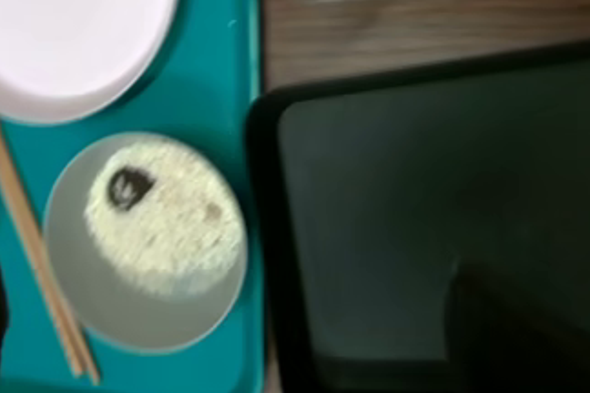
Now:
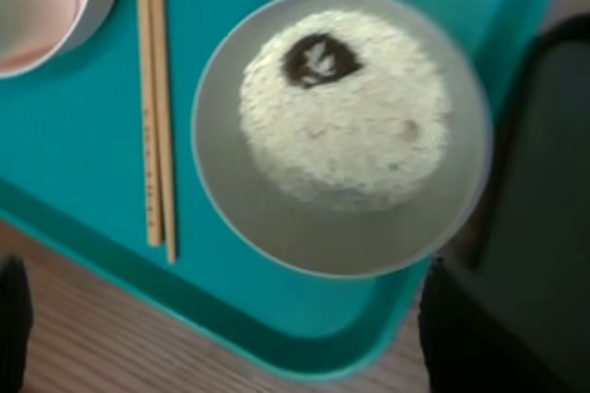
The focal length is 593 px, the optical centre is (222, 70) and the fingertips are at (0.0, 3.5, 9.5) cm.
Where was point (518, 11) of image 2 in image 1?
[245, 98]
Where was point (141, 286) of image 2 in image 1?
out of view
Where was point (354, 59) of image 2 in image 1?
[147, 178]
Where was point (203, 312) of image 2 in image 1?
out of view
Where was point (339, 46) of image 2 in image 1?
[133, 174]
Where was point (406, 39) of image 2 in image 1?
[177, 149]
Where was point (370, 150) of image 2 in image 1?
[193, 236]
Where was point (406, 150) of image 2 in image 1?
[218, 226]
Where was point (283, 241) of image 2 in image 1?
[162, 332]
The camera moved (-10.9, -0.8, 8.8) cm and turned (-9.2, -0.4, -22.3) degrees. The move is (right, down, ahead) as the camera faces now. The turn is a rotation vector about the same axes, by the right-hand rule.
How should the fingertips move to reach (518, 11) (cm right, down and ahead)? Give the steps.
Match in image 1: (245, 98)
Lens distortion: small
Corrected for the turn = (245, 98) rotated by (9.2, 0.4, 22.3) degrees = (255, 12)
Parallax in x = 255 - 518 = -263 px
Pixels from centre = 255 - 222 = 33 px
Depth = (focal length · move right - pixels from centre · move ahead) / parallax = (593 · (-10.9) - 33 · 8.8) / (-263) = (-6463.7 - 290.4) / (-263) = -6754.1 / (-263) = 25.7 cm
Right of the camera = (x - centre x) · depth / focal length = (518 - 222) · 25.7 / 593 = 12.8 cm
Down from the camera = (y - centre y) · depth / focal length = (11 - 70) · 25.7 / 593 = -2.6 cm
Offset = (right, down, depth) - fingertips = (12.8, -2.6, 25.7) - (0.0, 3.5, 9.5) = (12.8, -6.1, 16.2) cm
Would the fingertips close on that exact spot? no
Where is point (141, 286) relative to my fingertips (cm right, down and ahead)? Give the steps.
Match in image 1: out of view, so can't triangulate
Depth by eye ≈ 31.5 cm
Right of the camera = (x - centre x) · depth / focal length = (141 - 222) · 31.5 / 593 = -4.3 cm
Down from the camera = (y - centre y) · depth / focal length = (286 - 70) · 31.5 / 593 = 11.5 cm
Offset = (right, down, depth) - fingertips = (-4.3, 11.5, 31.5) - (0.0, 3.5, 9.5) = (-4.3, 8.0, 22.0) cm
Would the fingertips close on that exact spot? no
